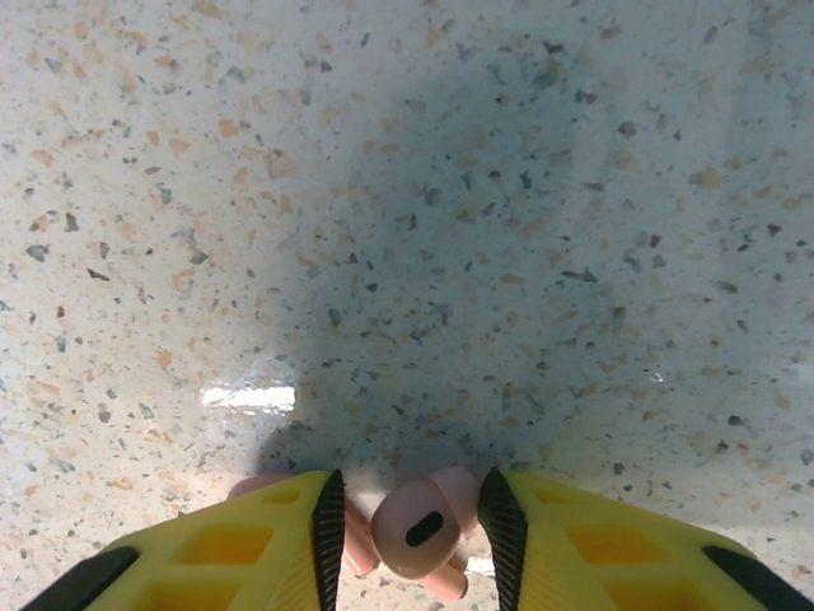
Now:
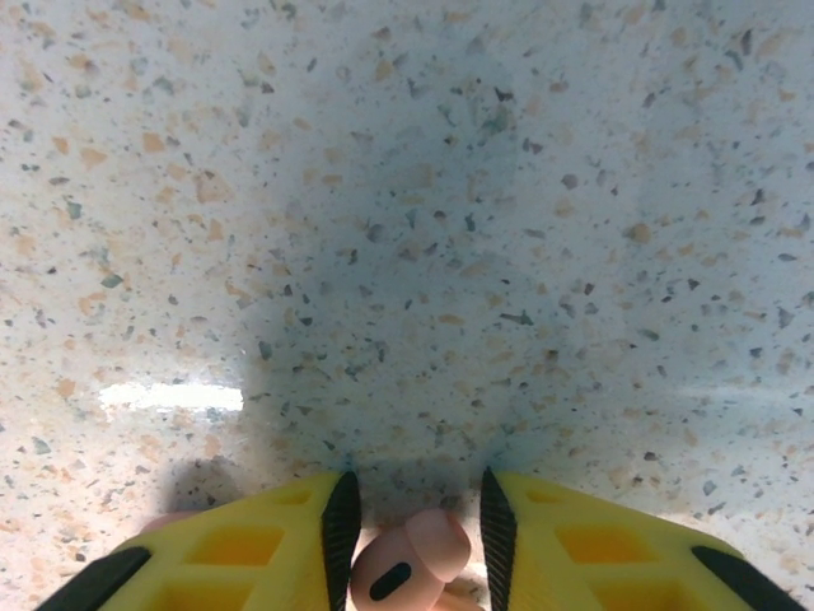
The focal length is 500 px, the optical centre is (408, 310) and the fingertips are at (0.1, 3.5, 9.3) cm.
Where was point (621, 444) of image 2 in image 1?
[701, 407]
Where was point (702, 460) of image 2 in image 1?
[797, 424]
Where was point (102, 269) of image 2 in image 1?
[190, 247]
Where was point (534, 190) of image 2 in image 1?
[590, 141]
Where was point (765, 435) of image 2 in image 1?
out of view
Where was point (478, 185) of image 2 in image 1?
[532, 141]
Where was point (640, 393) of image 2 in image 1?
[719, 351]
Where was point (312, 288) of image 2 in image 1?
[375, 255]
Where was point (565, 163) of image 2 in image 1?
[621, 111]
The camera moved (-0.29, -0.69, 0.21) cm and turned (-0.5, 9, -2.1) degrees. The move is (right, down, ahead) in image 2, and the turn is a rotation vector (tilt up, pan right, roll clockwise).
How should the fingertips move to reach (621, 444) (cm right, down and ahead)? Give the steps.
Same point in image 1: (701, 407)
Lens distortion: small
Corrected for the turn = (701, 407) rotated by (0.5, -9, 2.1) degrees = (600, 404)
Disparity in y = 404 − 444 = -40 px
Pixels from centre = 404 − 310 = 94 px
Depth = (focal length × move down − pixels from centre × move ahead) / disparity = (500 × (-0.69) − 94 × 0.21) / (-40) = (-345 − 19.74) / (-40) = -364.74 / (-40) = 9.1 cm
Right of the camera = (x − centre x) × depth / focal length = (621 − 408) × 9.1 / 500 = 3.9 cm
Down from the camera = (y − centre y) × depth / focal length = (444 − 310) × 9.1 / 500 = 2.4 cm
From the fingertips = (right, down, depth) − fingertips = (3.9, 2.4, 9.1) − (0.1, 3.5, 9.3) = (3.8, -1.1, -0.2) cm
Is that point where the fingertips would close? maybe
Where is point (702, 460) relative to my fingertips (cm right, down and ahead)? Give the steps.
Same point in image 1: (797, 424)
Lens distortion: small
Corrected for the turn = (797, 424) rotated by (0.5, -9, 2.1) degrees = (680, 420)
Disparity in y = 420 − 460 = -40 px
Pixels from centre = 420 − 310 = 110 px
Depth = (focal length × move down − pixels from centre × move ahead) / disparity = (500 × (-0.69) − 110 × 0.21) / (-40) = (-345 − 23.1) / (-40) = -368.1 / (-40) = 9.2 cm
Right of the camera = (x − centre x) × depth / focal length = (702 − 408) × 9.2 / 500 = 5.4 cm
Down from the camera = (y − centre y) × depth / focal length = (460 − 310) × 9.2 / 500 = 2.8 cm
From the fingertips = (right, down, depth) − fingertips = (5.4, 2.8, 9.2) − (0.1, 3.5, 9.3) = (5.3, -0.7, -0.1) cm
Is that point where the fingertips would close? no
